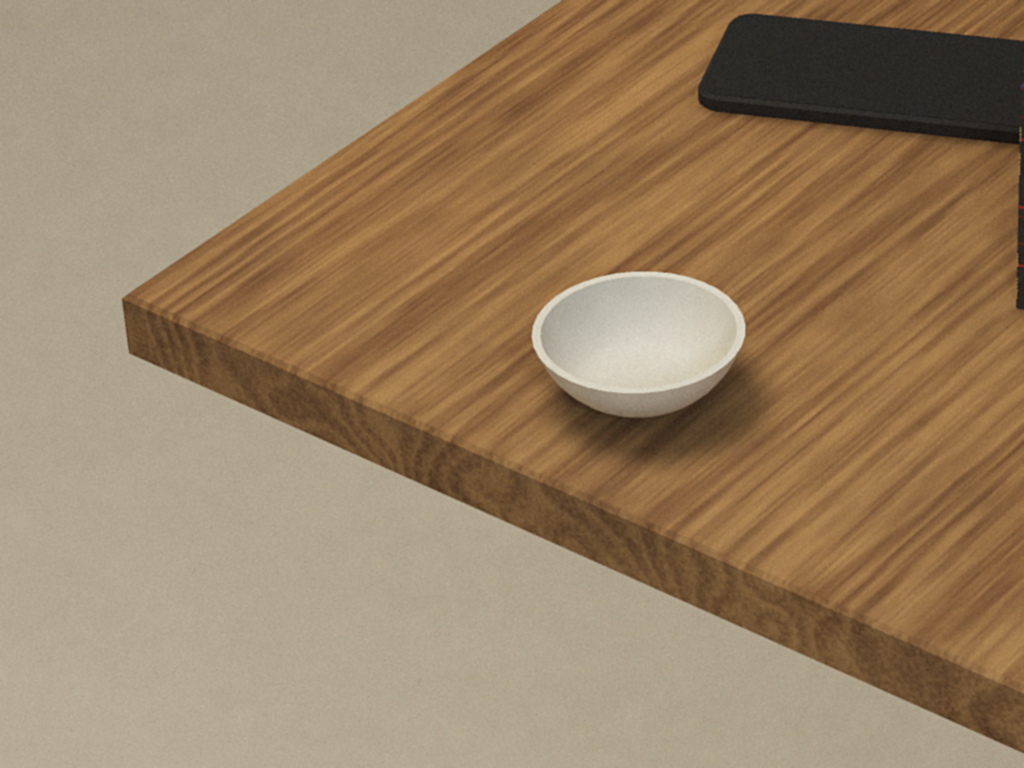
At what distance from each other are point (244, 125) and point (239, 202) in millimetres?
110

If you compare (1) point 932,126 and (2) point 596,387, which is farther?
(1) point 932,126

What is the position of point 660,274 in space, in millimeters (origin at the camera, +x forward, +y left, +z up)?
(1505, -56, 41)

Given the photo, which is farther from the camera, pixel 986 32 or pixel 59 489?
pixel 59 489

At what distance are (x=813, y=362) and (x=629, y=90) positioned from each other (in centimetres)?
21.1

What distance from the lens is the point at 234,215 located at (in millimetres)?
2998

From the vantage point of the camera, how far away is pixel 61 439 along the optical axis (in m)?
2.78

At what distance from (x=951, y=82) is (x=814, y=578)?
0.32 meters

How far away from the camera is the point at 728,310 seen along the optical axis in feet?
4.87

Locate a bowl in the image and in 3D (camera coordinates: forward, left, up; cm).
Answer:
(639, 341), at (150.5, -4.8, 1.6)

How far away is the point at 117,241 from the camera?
297.8cm

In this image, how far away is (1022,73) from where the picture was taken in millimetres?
1642

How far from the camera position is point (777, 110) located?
1.64m

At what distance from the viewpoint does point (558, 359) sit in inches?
58.47

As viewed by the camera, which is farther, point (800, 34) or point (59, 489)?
point (59, 489)

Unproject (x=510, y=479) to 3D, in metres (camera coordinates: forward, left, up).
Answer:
(1.460, 0.001, -0.035)

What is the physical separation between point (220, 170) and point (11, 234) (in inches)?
6.69

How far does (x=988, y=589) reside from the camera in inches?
54.41
